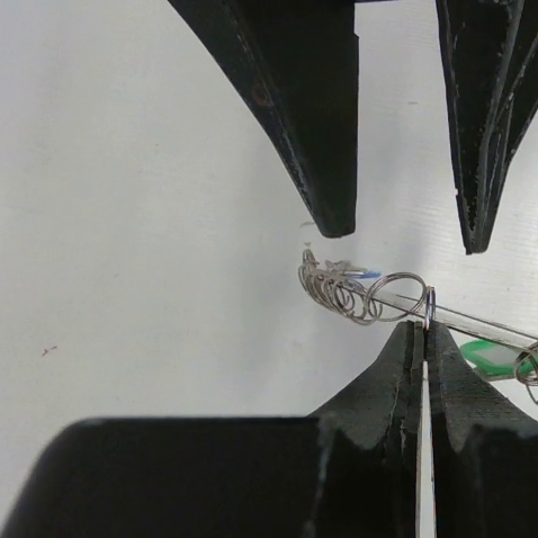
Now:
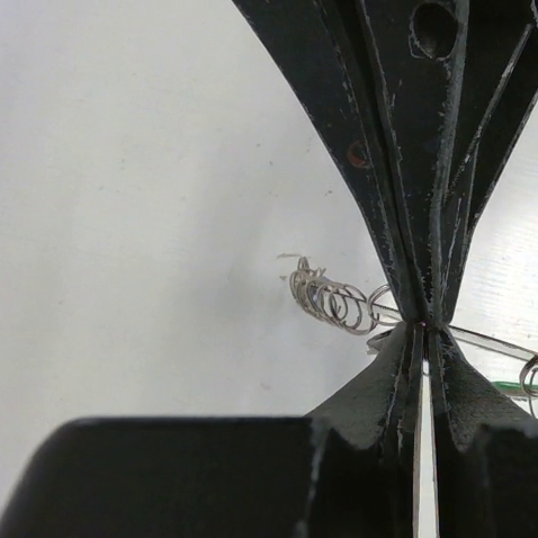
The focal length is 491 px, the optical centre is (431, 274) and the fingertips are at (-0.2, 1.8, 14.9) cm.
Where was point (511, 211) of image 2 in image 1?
[523, 167]
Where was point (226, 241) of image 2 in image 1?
[252, 214]
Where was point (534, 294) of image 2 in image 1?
out of view
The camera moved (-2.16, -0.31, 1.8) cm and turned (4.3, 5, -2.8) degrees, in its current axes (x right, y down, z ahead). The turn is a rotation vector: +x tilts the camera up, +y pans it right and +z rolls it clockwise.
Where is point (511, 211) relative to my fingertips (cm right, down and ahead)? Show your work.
In image 1: (523, 167)
Lens distortion: small
Without the rotation = (523, 167) rotated by (-4.3, -5, 2.8) degrees = (482, 210)
Parallax in x = 482 − 511 = -29 px
Pixels from centre = 482 − 431 = 51 px
Depth = (focal length × move right − pixels from centre × move ahead) ÷ parallax = (491 × (-2.16) − 51 × 1.8) ÷ (-29) = (-1060.56 − 91.8) ÷ (-29) = -1152.36 ÷ (-29) = 39.7 cm
Right of the camera = (x − centre x) × depth ÷ focal length = (511 − 431) × 39.7 ÷ 491 = 6.5 cm
Down from the camera = (y − centre y) × depth ÷ focal length = (211 − 274) × 39.7 ÷ 491 = -5.1 cm
Offset = (right, down, depth) − fingertips = (6.5, -5.1, 39.7) − (-0.2, 1.8, 14.9) = (6.7, -6.9, 24.8) cm
Between the fingers? no
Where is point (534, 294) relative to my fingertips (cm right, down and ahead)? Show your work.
In image 1: out of view, so can't triangulate
Depth ≈ 38.8 cm
Right of the camera = (x − centre x) × depth ÷ focal length = (534 − 431) × 38.8 ÷ 491 = 8.1 cm
Down from the camera = (y − centre y) × depth ÷ focal length = (294 − 274) × 38.8 ÷ 491 = 1.6 cm
Offset = (right, down, depth) − fingertips = (8.1, 1.6, 38.8) − (-0.2, 1.8, 14.9) = (8.3, -0.2, 23.9) cm
Between the fingers? no
